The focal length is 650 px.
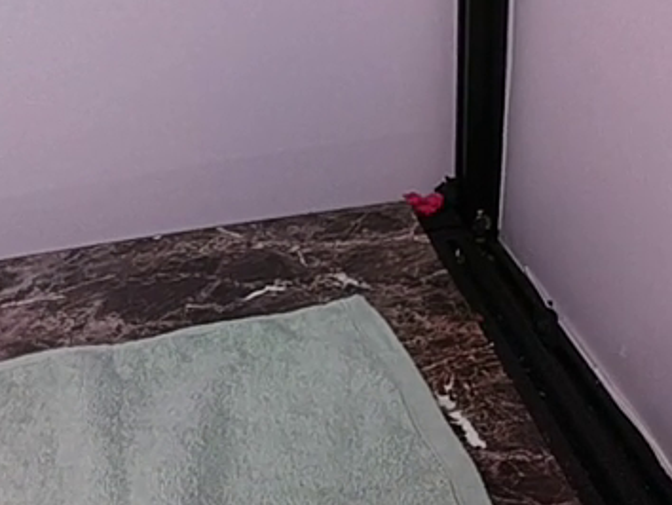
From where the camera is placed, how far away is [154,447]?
28.2 centimetres

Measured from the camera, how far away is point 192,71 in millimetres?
444

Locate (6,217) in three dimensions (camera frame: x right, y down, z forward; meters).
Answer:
(-0.259, -0.026, 0.467)

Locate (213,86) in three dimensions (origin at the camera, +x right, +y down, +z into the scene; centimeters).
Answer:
(-8.9, -11.8, 45.2)

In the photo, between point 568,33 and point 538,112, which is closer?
point 568,33

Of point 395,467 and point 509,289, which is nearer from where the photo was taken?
point 395,467

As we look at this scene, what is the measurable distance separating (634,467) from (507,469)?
9.0 centimetres

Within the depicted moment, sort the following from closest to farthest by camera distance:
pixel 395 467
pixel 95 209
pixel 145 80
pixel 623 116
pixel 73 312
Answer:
pixel 395 467, pixel 623 116, pixel 73 312, pixel 145 80, pixel 95 209

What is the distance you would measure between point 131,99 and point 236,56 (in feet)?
0.267

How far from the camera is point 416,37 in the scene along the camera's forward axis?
1.510 feet

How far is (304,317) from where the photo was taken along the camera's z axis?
1.190 ft

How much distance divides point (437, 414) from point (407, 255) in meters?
0.148

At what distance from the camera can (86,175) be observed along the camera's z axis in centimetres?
46.5

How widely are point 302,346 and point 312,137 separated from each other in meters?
0.197

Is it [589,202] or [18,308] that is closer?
[589,202]

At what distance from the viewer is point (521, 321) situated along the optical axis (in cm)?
38.2

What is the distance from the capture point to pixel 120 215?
0.486m

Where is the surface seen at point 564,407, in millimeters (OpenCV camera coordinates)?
(118, 81, 317)

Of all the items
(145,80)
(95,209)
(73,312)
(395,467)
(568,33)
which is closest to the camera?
(395,467)

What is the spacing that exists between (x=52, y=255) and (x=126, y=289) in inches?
3.54

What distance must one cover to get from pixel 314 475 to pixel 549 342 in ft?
0.636

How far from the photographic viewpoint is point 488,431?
0.283m

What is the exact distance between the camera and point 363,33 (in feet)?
1.484
